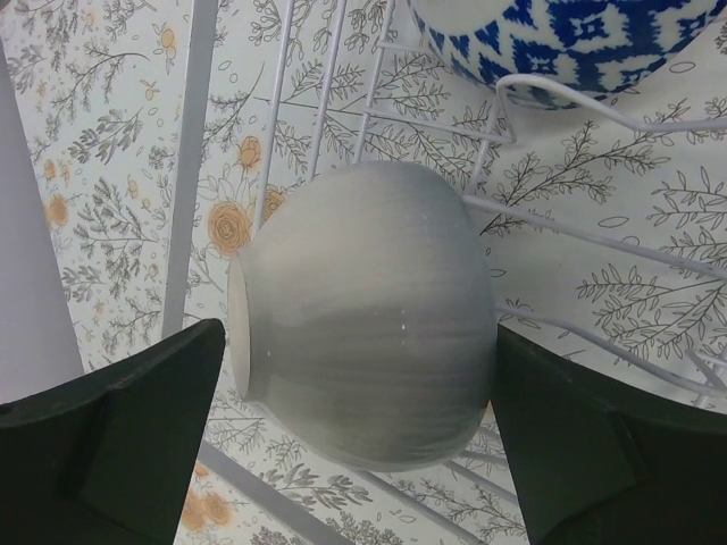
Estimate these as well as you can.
fingertip approach offset of the blue-patterned bowl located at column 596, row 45 (inches) = 1.5
the blue-patterned bowl left/right from fingers (inches; positive means right) = +2.5
side offset from the gripper to the rack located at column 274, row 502 (inches; count right as positive) = -2.4
